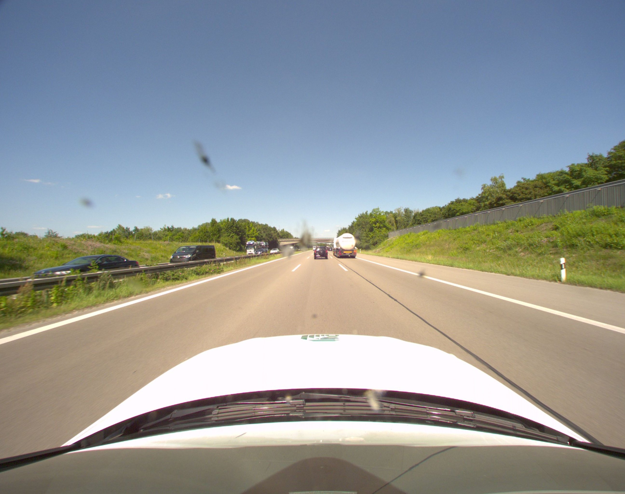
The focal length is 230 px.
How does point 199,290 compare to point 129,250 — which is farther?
point 129,250

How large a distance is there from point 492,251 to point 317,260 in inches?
648

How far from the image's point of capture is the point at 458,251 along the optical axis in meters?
24.4

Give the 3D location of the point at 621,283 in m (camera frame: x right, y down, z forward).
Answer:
(10.36, 1.28, 7.97)

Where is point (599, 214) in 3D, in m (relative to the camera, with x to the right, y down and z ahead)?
(18.45, -1.99, 15.29)

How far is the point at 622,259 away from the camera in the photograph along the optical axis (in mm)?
10935

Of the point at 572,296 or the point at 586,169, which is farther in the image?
the point at 586,169

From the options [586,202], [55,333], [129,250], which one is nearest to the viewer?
[55,333]

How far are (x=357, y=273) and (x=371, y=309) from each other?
794cm

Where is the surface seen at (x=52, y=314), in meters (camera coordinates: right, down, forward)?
(-6.15, 1.58, 5.44)

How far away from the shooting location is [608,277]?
28.2 ft

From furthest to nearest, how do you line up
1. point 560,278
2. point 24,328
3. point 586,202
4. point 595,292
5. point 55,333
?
point 586,202
point 560,278
point 595,292
point 24,328
point 55,333

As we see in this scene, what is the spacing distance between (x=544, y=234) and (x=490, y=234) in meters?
6.28

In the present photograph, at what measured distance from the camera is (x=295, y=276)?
12.2 metres

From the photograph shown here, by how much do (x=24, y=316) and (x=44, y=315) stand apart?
0.52m

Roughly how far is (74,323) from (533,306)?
34.7 feet

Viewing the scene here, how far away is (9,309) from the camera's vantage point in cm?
552

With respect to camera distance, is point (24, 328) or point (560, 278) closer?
point (24, 328)

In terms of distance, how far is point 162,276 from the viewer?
10.6 meters

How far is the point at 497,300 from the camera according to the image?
256 inches

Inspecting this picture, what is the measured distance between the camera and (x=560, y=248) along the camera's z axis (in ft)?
47.7

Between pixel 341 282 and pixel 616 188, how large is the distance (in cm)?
1939

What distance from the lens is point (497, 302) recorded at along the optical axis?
20.4ft
